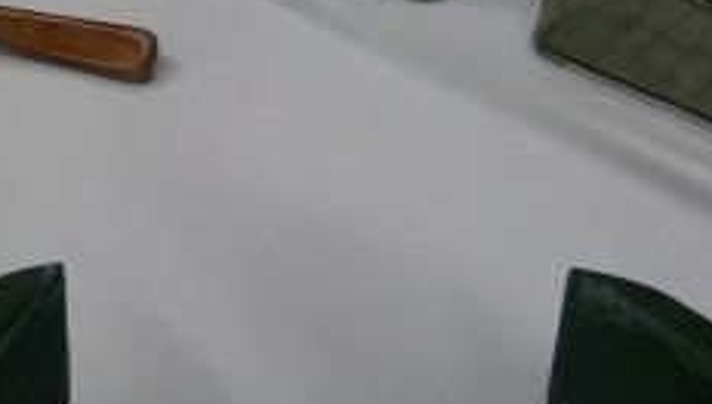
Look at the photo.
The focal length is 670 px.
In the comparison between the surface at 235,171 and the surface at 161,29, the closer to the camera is the surface at 235,171.
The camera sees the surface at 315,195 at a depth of 6.8 inches.
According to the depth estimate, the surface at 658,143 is 7.5 inches from the camera.
